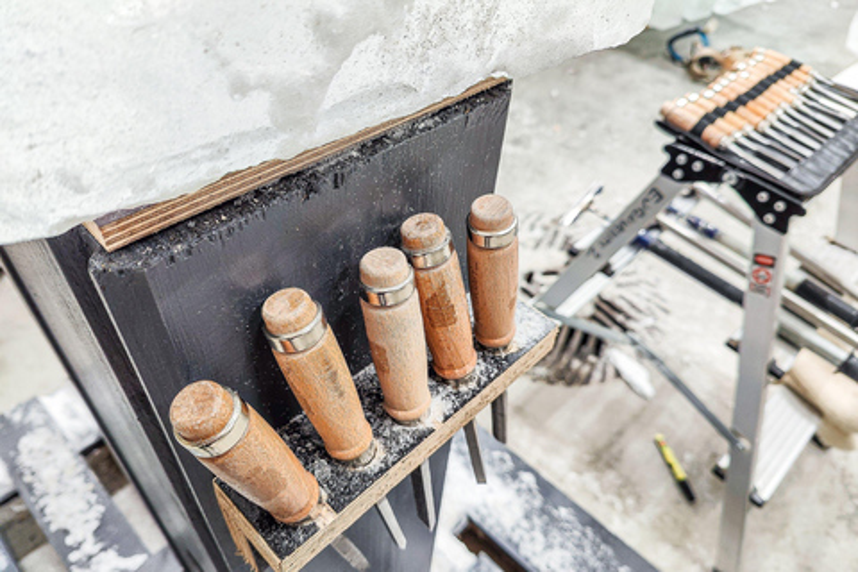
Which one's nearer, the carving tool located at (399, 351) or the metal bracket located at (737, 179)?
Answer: The carving tool is closer.
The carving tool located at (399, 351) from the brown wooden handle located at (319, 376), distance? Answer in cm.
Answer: 6.6 cm or so.
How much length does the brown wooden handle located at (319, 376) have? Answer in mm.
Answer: 126 mm or so.
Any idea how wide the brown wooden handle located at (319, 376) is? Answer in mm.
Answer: 41 mm, roughly.
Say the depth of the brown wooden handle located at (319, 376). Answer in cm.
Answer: Its depth is about 52.0 cm.
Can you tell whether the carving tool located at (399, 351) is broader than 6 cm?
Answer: No
